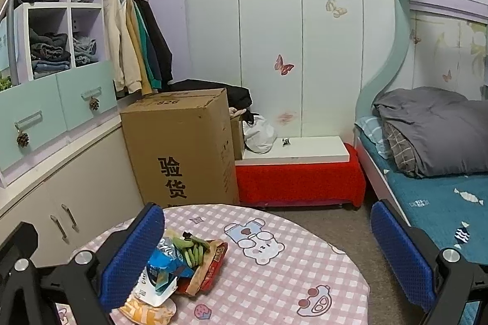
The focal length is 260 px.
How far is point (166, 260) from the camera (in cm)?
30.6
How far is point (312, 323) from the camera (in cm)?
28.5
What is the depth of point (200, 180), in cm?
110.9
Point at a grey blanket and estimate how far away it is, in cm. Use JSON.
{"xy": [453, 134], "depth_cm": 101.5}
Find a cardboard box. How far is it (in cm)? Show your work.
Pixel: (237, 124)
Endpoints: (235, 117), (240, 159)
Apparent span = √((240 − 235)² + (159 − 117)²) = 42 px
Real span ≈ 24.4 cm
Depth = focal length × real span ÷ apparent span = 260 × 24.4 ÷ 42 = 151.0 cm
